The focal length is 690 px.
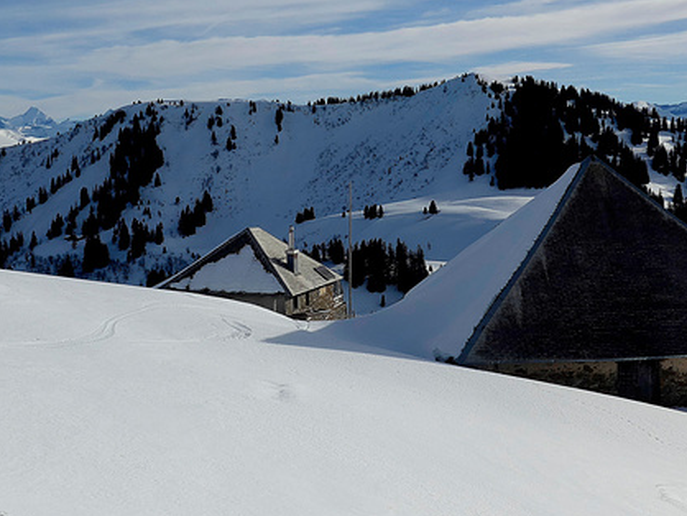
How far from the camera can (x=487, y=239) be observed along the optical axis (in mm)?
21783

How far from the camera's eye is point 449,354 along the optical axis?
1744 cm

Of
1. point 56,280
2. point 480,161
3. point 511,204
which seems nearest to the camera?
point 56,280

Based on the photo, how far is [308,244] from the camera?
60920 millimetres

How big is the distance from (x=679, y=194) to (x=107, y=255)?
53.5 metres

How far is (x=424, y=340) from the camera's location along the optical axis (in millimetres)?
18689

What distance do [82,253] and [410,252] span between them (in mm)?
40360

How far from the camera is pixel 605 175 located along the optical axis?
19246mm

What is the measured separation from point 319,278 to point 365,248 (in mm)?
12074

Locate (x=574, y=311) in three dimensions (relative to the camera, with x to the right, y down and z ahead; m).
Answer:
(5.72, 1.32, 17.75)

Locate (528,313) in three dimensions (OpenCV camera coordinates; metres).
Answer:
(4.55, 1.36, 17.59)

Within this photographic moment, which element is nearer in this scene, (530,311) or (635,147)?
(530,311)

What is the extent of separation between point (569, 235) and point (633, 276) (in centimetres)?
189

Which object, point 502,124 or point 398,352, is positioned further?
point 502,124

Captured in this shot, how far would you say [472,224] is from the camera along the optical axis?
5812cm

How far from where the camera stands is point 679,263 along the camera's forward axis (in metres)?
18.7

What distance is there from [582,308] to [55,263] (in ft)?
215

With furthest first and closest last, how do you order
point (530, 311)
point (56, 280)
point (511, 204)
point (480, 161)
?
point (480, 161)
point (511, 204)
point (56, 280)
point (530, 311)

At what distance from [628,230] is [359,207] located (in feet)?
196

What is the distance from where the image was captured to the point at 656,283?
60.5 ft

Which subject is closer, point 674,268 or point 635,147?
point 674,268

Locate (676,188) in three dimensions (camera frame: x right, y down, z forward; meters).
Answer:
(28.97, -6.14, 62.85)

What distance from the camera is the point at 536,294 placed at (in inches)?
702
